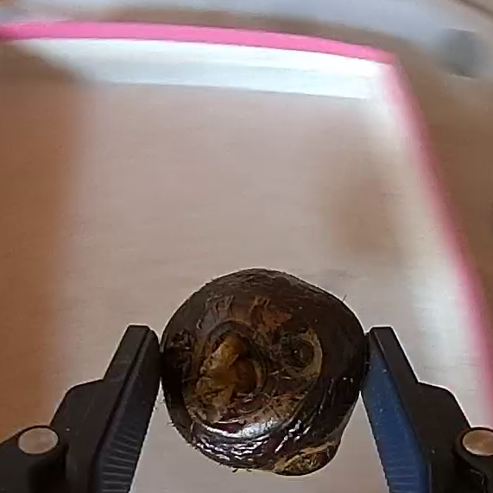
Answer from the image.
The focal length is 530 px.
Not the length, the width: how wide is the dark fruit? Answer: Roughly 4.5 cm
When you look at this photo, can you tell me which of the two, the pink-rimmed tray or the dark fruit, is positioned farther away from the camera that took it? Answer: The pink-rimmed tray
